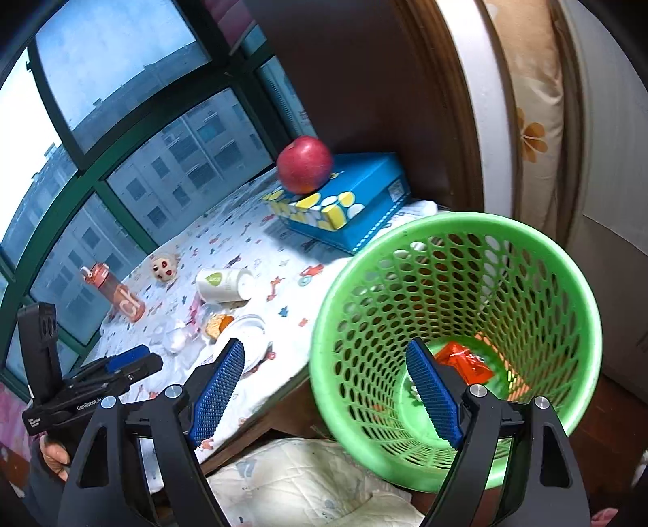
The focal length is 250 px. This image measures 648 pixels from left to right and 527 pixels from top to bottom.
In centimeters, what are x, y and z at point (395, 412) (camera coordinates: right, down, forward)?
(11.0, 20.8, 32.9)

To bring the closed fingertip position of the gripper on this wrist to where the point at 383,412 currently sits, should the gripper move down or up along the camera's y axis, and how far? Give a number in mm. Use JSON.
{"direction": "down", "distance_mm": 132}

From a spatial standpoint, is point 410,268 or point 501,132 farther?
point 501,132

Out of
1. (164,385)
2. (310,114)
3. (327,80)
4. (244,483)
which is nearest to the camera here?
(244,483)

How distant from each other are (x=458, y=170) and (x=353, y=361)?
0.952 ft

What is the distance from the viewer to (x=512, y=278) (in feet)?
0.77

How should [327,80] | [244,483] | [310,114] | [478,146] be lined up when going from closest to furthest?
[244,483] < [478,146] < [327,80] < [310,114]

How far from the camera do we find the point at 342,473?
32.1cm

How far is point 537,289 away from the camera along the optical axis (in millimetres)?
198

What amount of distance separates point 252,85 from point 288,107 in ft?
0.96

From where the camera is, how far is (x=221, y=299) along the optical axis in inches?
15.59

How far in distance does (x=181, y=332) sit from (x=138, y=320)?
34.5cm

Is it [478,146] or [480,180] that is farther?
[480,180]

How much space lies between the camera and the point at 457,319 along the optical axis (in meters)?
0.35

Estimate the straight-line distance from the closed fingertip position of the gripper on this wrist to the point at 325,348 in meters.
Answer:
0.09

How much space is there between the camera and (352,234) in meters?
0.34

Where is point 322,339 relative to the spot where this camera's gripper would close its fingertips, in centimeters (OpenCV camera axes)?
(-0.2, 2.1, 9.1)

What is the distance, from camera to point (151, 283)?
0.71 m

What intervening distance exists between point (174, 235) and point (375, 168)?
794 mm

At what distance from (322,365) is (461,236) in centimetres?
20.8

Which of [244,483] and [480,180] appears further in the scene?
[480,180]

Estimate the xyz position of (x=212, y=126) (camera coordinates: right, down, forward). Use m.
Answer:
(-0.399, -0.537, 0.715)

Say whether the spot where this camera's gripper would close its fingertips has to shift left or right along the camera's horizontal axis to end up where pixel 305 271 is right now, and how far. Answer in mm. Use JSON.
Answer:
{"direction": "left", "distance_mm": 29}

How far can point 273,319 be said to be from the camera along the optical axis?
0.34 meters

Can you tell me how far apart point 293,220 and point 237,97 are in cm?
67.4

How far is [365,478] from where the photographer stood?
339 millimetres

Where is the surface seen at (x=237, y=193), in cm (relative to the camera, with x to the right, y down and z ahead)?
(-30.9, -29.8, 83.2)
